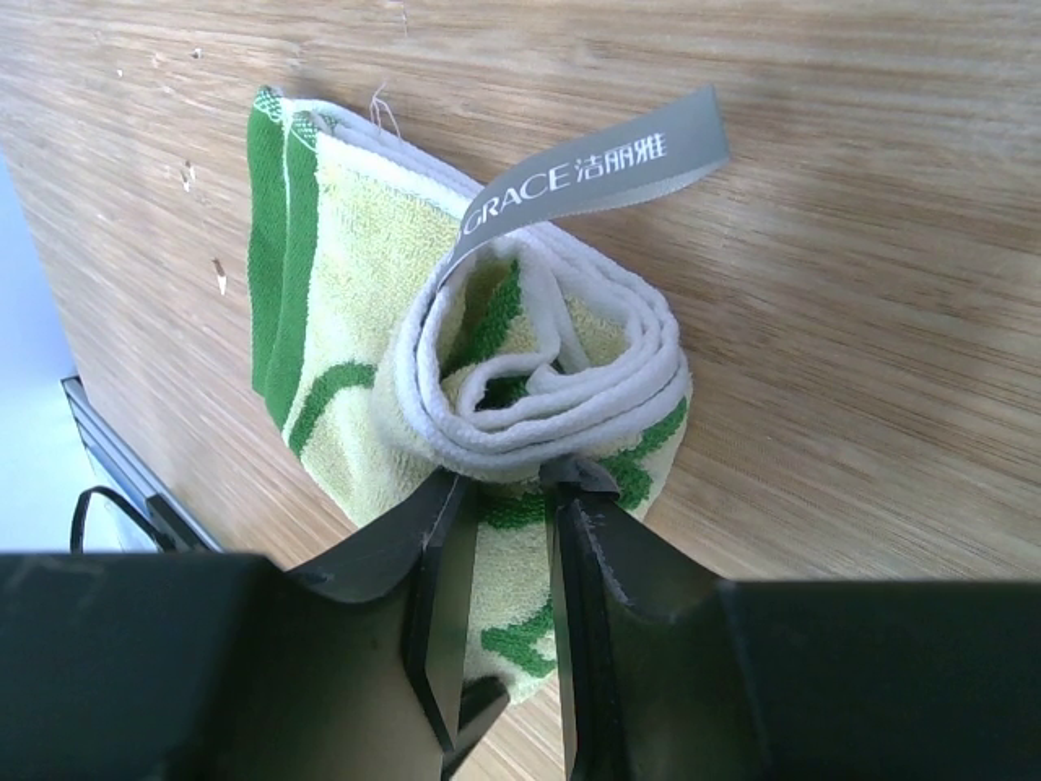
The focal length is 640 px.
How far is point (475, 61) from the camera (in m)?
0.142
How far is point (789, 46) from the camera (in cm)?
9.9
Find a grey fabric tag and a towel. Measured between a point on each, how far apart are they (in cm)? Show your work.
Grey fabric tag: at (638, 161), depth ≈ 11.6 cm
Towel: at (399, 370), depth ≈ 12.9 cm
Gap in the image plane ≈ 5.9 cm
Depth gap = 12.9 − 11.6 = 1.3 cm
Straight-line distance = √(gap in the image plane² + depth gap²) = √(5.9² + 1.3²) = 6.0 cm
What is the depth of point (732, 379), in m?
0.127
